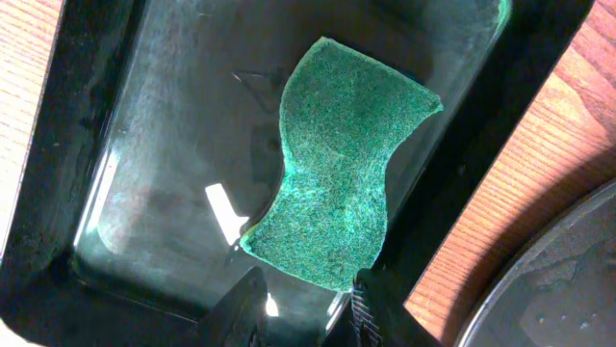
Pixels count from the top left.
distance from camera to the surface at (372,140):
0.146 metres
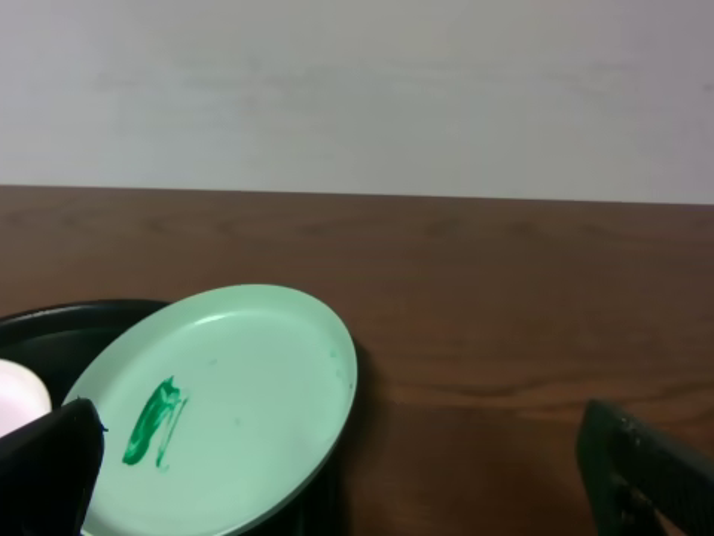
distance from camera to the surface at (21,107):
0.623 metres
